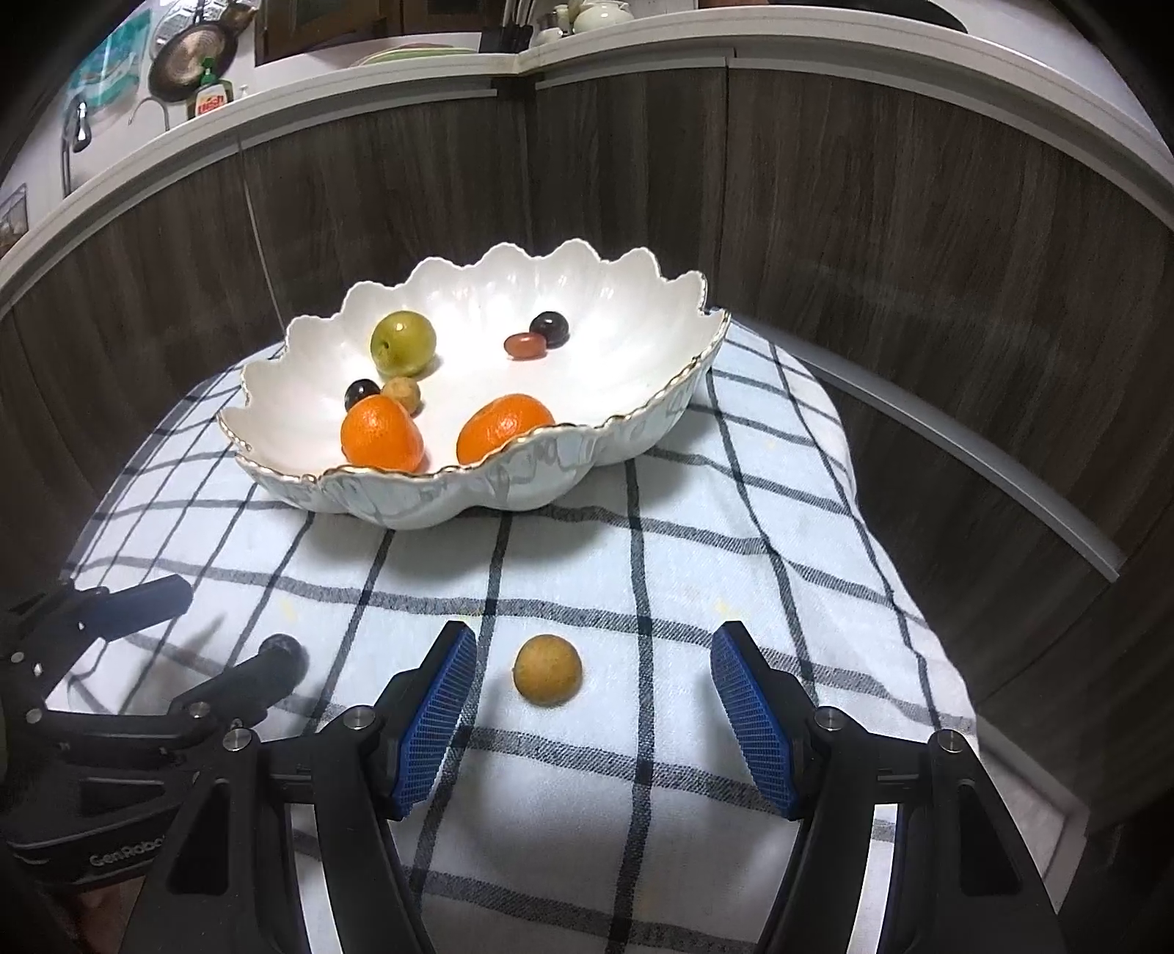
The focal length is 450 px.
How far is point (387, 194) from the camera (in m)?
0.483
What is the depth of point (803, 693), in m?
0.084
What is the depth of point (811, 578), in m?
0.166
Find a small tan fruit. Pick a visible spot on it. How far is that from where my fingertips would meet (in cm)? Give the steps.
Where the fingertips would meet: pixel (597, 630), depth ≈ 12.9 cm
Small tan fruit: pixel (547, 670), depth ≈ 13.4 cm
Ahead = object depth - fingertip depth = 13.4 - 12.9 = 0.5 cm
Right of the fingertips ≈ -1.5 cm
Down from the fingertips ≈ 1.5 cm
Straight-line distance = √(ahead² + right² + down²) = √(0.5² + (-1.5)² + 1.5²) = 2.2 cm
